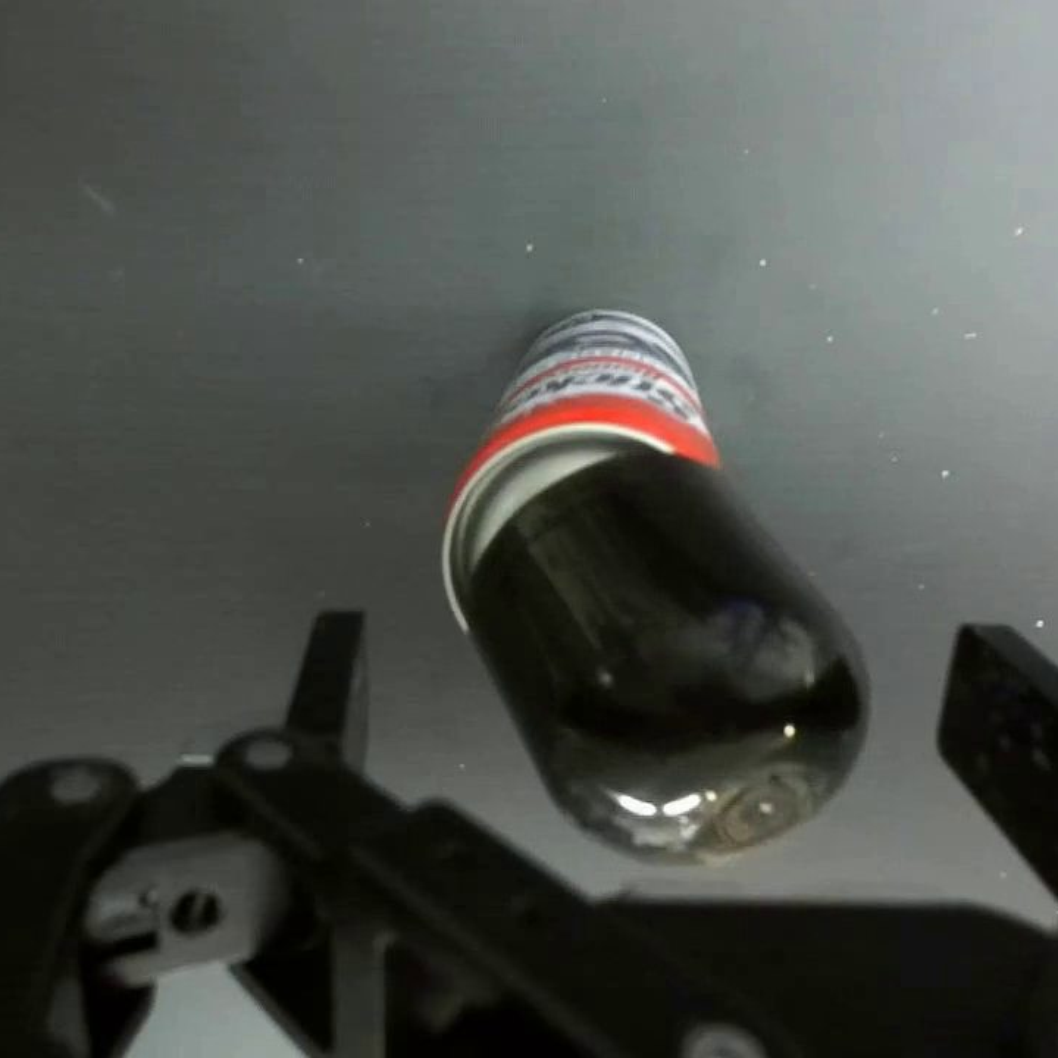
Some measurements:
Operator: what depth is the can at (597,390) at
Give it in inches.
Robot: about 8.0 in
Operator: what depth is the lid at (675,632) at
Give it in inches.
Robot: about 5.7 in
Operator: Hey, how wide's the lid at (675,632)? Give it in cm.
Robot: about 4.7 cm
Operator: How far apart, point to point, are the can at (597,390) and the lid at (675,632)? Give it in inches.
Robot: about 2.8 in
